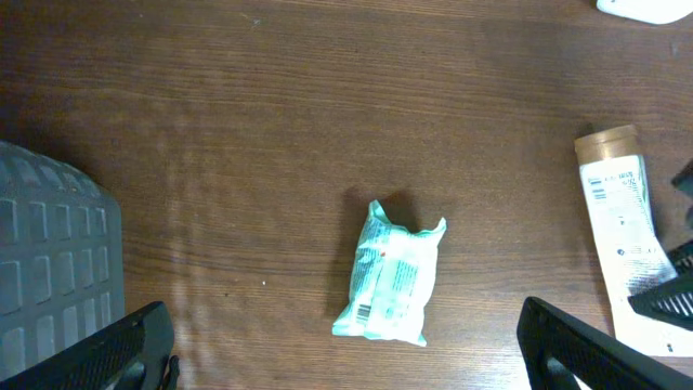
How much approach distance remains between the fingertips and the tube seen at 636,264 (millimeters)?
Answer:
Roughly 184 millimeters
Lateral offset, tool tip to the tube seen at 636,264 (millimeters)?
Answer:
260 millimeters to the right
